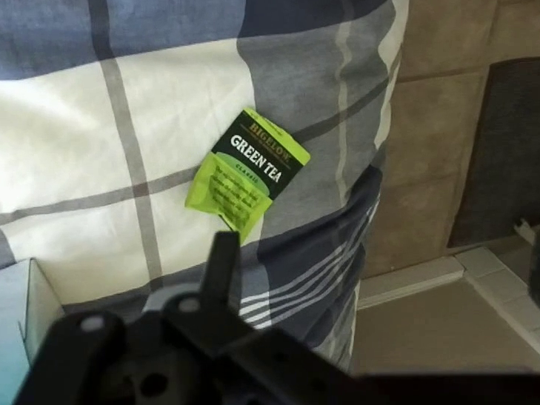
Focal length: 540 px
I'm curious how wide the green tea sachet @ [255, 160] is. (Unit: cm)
Roughly 7.0 cm.
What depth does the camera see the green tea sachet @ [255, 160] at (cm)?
Roughly 35.3 cm.
